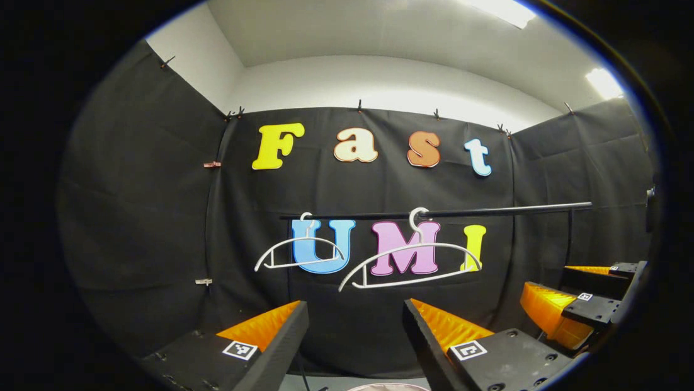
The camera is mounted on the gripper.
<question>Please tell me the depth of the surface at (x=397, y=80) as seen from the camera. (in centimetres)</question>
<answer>133.0 centimetres.</answer>
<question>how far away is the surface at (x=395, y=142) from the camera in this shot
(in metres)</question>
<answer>1.101 metres.</answer>
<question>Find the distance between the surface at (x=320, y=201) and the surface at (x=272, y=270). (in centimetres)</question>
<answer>48.1 centimetres.</answer>
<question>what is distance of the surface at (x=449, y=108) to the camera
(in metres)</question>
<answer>1.200 metres.</answer>
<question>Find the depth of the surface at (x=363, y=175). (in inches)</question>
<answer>41.4 inches.</answer>
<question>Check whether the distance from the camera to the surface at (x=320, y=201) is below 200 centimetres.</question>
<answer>Yep.</answer>
